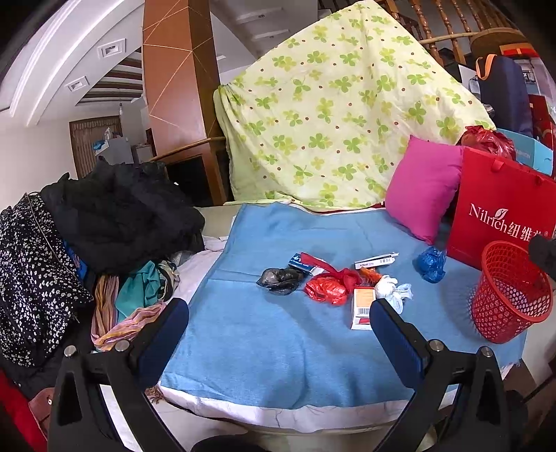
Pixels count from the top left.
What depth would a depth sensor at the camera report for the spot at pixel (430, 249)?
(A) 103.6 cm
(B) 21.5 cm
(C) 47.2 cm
(C) 47.2 cm
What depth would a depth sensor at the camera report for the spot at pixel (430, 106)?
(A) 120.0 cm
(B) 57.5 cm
(B) 57.5 cm
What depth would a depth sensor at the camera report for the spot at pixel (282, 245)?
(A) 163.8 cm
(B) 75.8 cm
(B) 75.8 cm
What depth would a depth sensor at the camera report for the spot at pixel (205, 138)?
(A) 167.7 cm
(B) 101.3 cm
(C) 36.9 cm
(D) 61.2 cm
(B) 101.3 cm
